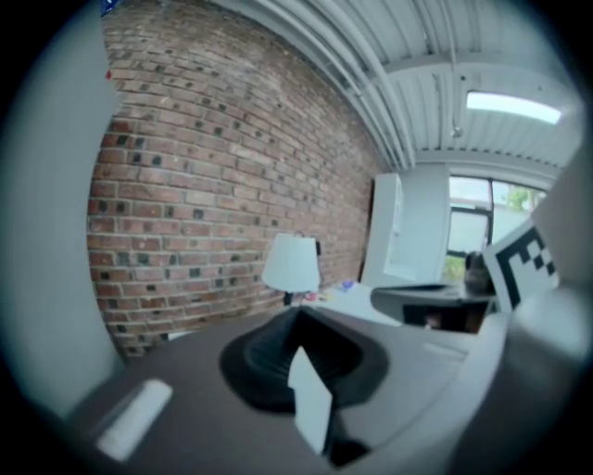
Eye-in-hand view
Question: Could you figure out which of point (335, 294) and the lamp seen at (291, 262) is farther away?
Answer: Of point (335, 294) and the lamp seen at (291, 262), the camera is farther from point (335, 294).

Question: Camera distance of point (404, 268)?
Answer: The range from the camera to point (404, 268) is 1.69 m.

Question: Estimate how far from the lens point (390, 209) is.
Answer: Measured from the camera, point (390, 209) is 1.38 m away.

